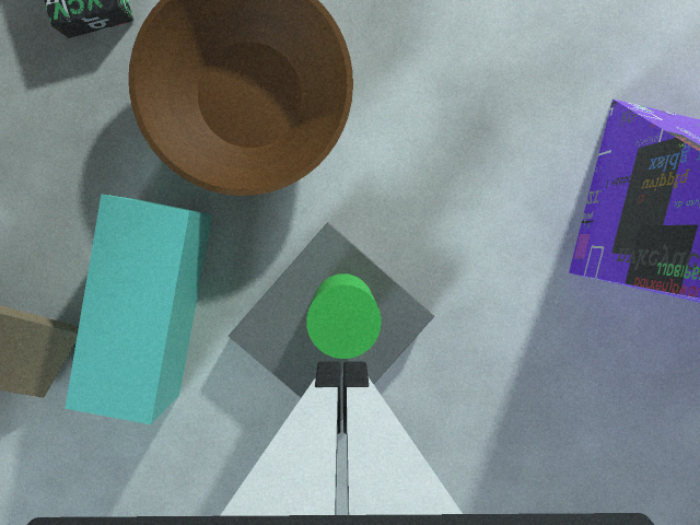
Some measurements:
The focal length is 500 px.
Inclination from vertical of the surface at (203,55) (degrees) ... 52
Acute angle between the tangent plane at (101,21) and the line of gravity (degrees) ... 0
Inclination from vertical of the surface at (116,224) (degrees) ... 90
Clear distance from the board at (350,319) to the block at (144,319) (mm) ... 23
